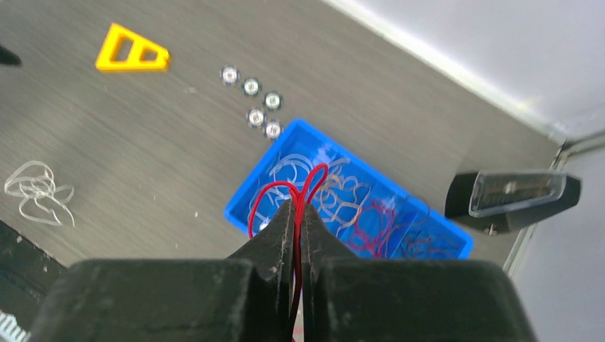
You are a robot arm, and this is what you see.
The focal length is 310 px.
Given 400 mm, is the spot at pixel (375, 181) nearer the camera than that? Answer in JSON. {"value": false}
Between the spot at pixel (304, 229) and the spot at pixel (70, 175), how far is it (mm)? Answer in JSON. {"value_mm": 610}
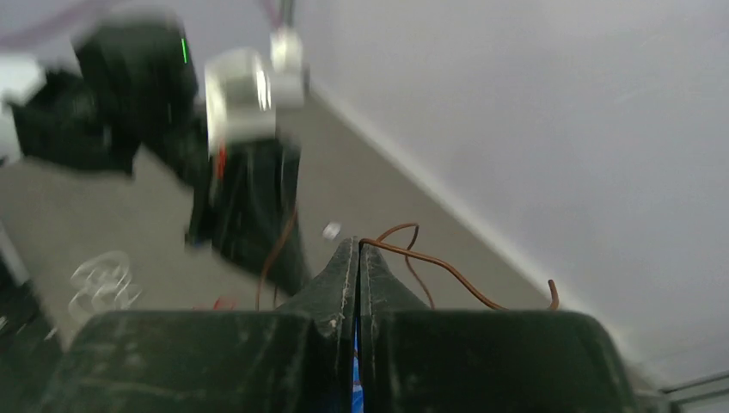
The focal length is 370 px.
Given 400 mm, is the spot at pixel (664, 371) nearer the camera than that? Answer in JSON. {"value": false}
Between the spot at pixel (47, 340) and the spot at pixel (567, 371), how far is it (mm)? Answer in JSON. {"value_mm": 709}
